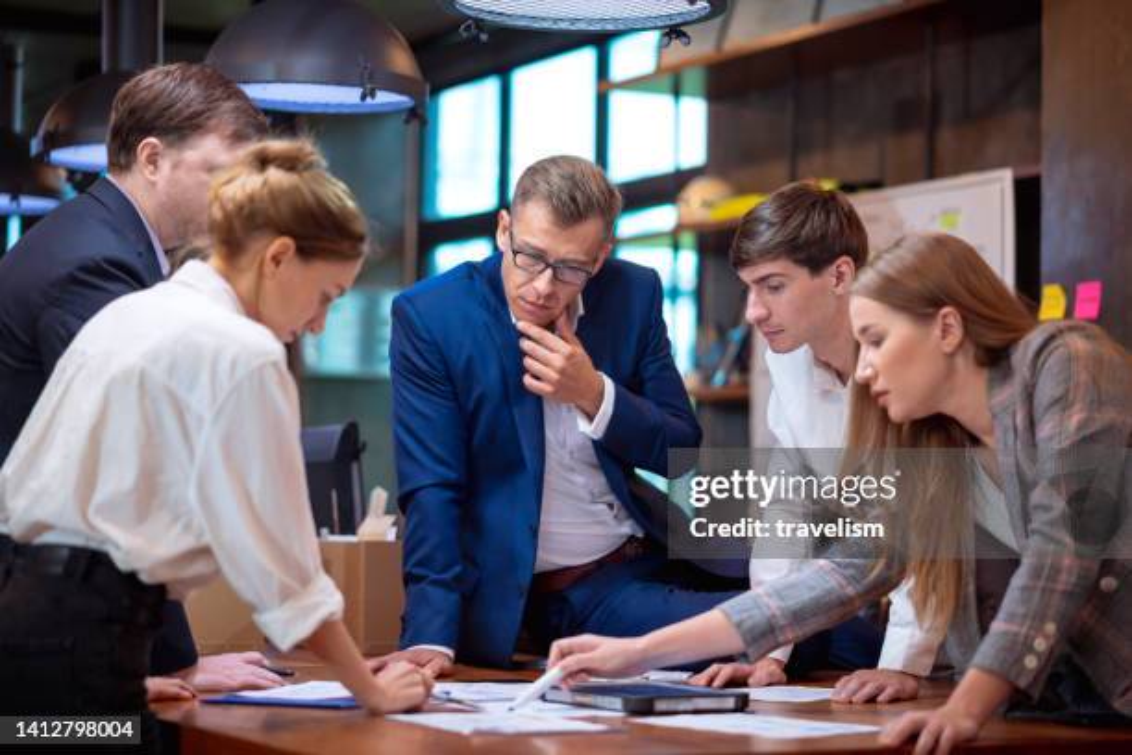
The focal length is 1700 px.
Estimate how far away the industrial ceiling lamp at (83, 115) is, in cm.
446.9
